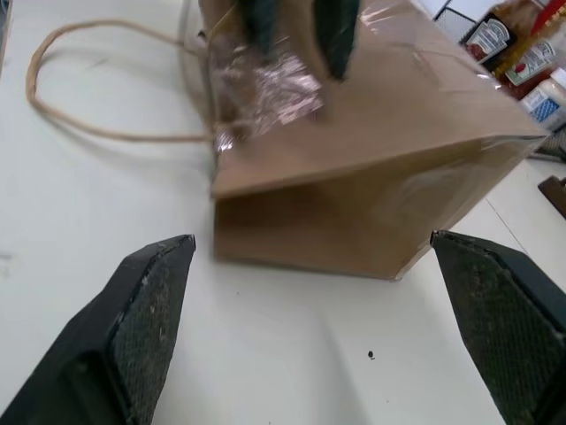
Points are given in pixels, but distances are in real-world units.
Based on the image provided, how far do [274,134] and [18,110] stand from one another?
11.8cm

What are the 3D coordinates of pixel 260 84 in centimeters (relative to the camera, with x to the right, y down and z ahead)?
(-0.8, -5.8, 15.9)

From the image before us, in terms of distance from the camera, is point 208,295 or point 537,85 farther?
point 537,85

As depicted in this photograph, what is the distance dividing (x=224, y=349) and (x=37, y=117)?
0.135 meters

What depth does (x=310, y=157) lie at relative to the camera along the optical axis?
13.8cm

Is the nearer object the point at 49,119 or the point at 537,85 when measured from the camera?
the point at 49,119

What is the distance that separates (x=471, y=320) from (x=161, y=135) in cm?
16.7

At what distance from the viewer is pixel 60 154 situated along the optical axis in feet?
0.507

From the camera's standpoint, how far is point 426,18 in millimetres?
165

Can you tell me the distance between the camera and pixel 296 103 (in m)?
0.155

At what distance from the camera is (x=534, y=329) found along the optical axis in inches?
2.44

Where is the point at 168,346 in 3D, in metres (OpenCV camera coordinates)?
(-0.025, 0.031, 0.080)

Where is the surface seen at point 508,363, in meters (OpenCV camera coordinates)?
(0.046, 0.030, 0.069)

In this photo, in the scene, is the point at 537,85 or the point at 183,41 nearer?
the point at 183,41

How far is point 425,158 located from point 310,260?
0.070m

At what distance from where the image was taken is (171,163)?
179mm

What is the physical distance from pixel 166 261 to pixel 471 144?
0.116 metres

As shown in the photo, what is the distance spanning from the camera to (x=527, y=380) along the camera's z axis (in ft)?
0.209

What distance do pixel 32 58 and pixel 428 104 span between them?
0.643 ft

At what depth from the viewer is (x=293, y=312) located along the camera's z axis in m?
0.159

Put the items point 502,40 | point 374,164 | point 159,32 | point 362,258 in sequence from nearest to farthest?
point 374,164 < point 362,258 < point 159,32 < point 502,40

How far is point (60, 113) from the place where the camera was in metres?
0.167

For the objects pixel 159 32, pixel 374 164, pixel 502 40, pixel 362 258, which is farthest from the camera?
pixel 502 40
